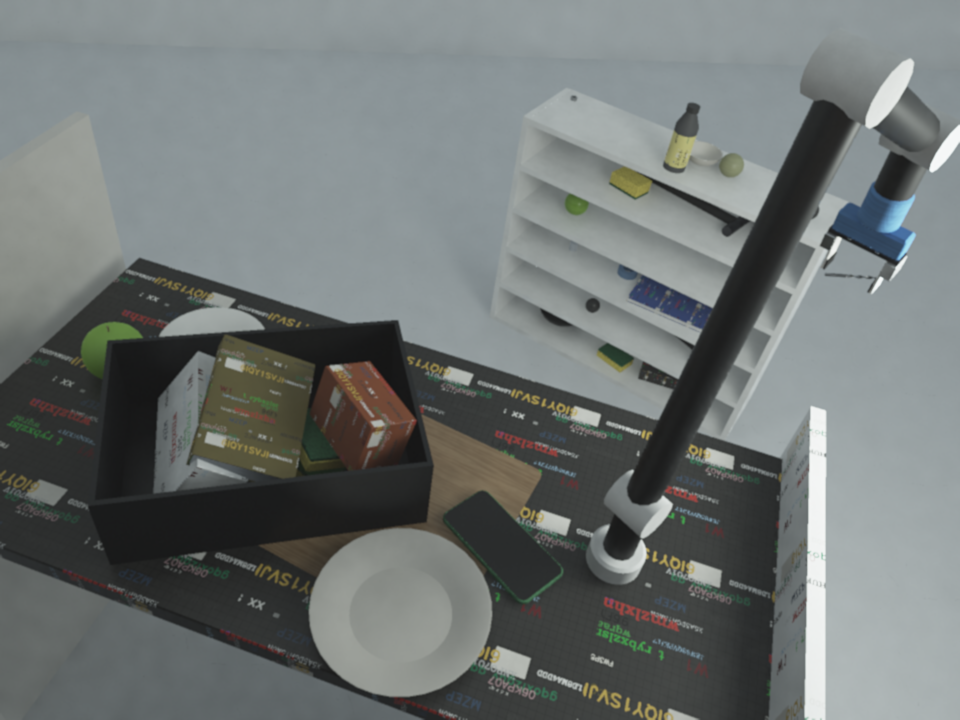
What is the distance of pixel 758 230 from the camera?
692 mm

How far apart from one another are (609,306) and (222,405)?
1.558 meters

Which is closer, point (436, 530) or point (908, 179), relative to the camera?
point (908, 179)

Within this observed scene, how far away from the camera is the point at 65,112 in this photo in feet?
9.876

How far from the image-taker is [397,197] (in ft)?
9.416

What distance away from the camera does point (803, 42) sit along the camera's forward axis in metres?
4.078

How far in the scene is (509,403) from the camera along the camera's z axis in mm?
1203

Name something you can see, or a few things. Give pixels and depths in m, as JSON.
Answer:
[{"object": "plate", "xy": [400, 612], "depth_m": 0.939}, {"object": "box", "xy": [361, 416], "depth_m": 0.953}]

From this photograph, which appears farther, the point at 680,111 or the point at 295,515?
the point at 680,111

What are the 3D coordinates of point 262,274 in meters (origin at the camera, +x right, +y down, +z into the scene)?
(-0.676, -0.266, 2.483)

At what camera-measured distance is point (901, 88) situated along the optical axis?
608 millimetres

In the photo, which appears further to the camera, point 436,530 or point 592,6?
point 592,6

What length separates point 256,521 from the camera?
94.9cm

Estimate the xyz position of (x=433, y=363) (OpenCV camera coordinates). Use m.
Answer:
(-0.072, 0.005, 1.244)

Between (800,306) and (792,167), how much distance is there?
2203 millimetres

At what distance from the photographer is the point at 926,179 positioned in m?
3.442

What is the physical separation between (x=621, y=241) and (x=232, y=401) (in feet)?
4.548

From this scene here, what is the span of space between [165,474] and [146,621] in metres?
0.862
